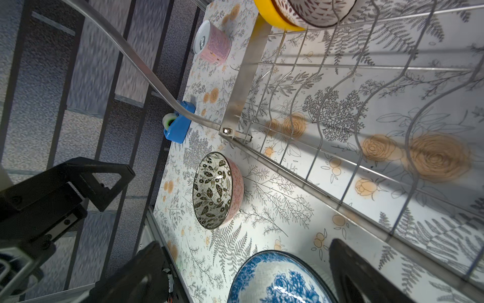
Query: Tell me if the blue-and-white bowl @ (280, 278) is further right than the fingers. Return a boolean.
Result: True
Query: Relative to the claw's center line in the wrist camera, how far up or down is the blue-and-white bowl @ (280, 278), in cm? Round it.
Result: 12 down
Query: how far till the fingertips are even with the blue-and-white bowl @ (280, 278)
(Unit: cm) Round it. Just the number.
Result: 5
